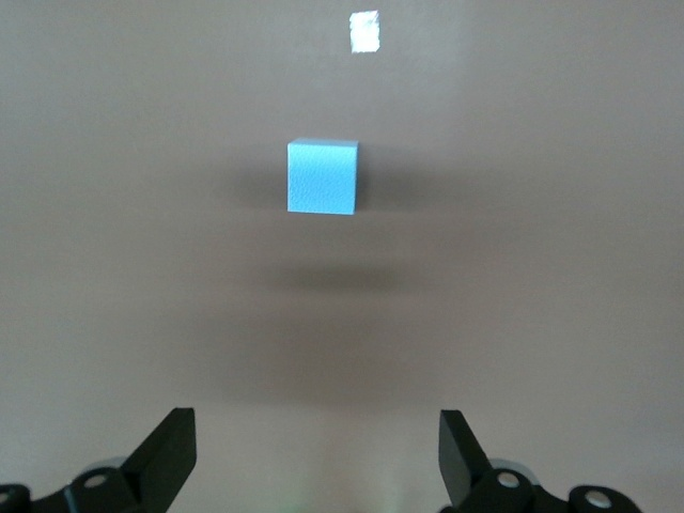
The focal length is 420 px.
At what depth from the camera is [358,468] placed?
1.865ft

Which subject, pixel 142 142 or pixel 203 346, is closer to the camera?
pixel 142 142

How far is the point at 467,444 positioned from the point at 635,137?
0.411 meters

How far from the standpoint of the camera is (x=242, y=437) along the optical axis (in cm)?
55.5

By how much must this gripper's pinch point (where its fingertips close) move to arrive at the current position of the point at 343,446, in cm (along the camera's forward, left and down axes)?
(39.0, -0.8, 18.7)

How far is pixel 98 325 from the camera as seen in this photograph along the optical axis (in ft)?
1.638

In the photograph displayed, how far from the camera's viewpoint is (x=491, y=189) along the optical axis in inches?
16.70

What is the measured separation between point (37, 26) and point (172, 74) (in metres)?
0.127

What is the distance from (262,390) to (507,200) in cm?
36.9

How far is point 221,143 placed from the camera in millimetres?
417

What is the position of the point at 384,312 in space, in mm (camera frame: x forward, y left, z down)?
(480, -45, 59)

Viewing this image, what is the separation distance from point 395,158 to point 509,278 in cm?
18.4

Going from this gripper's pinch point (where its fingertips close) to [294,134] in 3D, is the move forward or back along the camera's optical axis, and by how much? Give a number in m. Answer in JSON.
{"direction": "forward", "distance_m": 0.247}

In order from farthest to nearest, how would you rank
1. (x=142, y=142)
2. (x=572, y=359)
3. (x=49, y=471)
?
1. (x=49, y=471)
2. (x=572, y=359)
3. (x=142, y=142)

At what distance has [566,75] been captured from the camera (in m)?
0.383

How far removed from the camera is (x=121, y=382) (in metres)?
0.529

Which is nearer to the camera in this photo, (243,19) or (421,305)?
(243,19)

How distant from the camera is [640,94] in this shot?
1.269ft

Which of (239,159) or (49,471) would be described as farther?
(49,471)

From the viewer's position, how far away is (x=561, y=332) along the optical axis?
0.482m

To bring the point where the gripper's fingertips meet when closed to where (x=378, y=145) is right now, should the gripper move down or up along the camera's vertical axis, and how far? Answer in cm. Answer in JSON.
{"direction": "up", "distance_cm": 17.7}

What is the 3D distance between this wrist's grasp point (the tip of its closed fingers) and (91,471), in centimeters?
8.1

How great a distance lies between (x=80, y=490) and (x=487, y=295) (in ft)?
1.415

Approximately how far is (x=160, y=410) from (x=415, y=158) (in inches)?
17.82

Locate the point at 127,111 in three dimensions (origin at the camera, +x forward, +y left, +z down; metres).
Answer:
(0.408, 0.216, -0.148)

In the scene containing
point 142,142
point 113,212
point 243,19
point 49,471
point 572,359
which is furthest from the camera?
point 49,471

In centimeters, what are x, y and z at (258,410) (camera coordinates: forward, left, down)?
(53.8, 11.4, 19.5)
